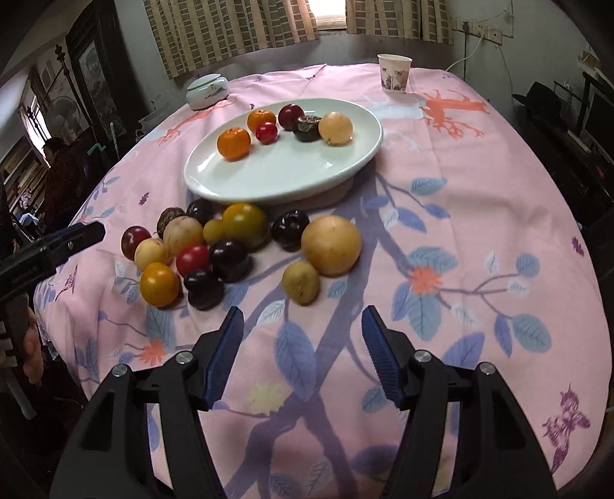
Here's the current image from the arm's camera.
[INFO] depth to the spot at pixel (124, 150) (metres): 1.270
[INFO] the spot at pixel (312, 92) camera depth (metres): 0.442
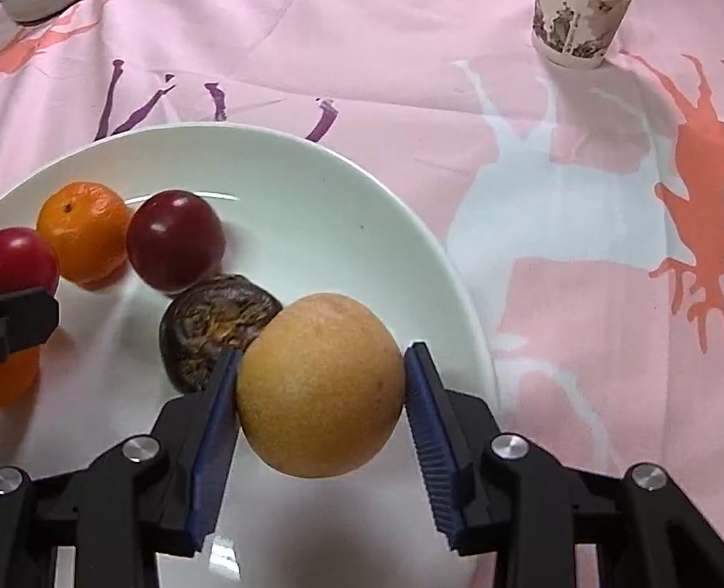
[INFO] depth to the spot at pixel (693, 298) (metres): 0.173
[INFO] the spot at pixel (323, 121) camera depth (metres): 0.240
